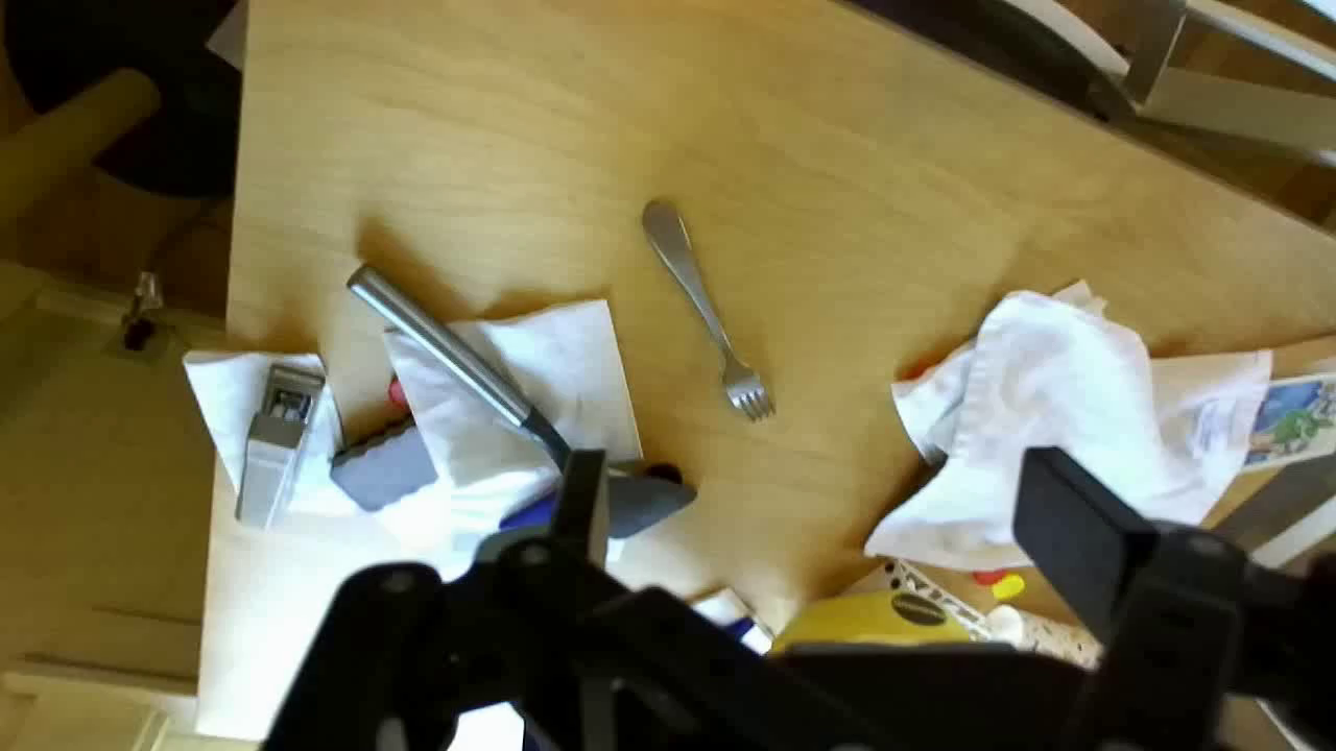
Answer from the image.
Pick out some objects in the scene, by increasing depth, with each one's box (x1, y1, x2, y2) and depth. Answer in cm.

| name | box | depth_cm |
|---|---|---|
| silver fork | [642, 199, 774, 421] | 51.4 |
| gray stapler | [236, 365, 325, 529] | 53.0 |
| white cloth | [183, 350, 360, 516] | 55.5 |
| white cloth | [378, 300, 641, 548] | 57.4 |
| gray sponge | [331, 417, 437, 512] | 59.2 |
| white cloth | [864, 289, 1270, 571] | 62.1 |
| spatula with metal handle | [348, 265, 695, 538] | 65.4 |
| metal chair | [855, 0, 1336, 165] | 69.1 |
| yellow package | [770, 591, 970, 654] | 71.5 |

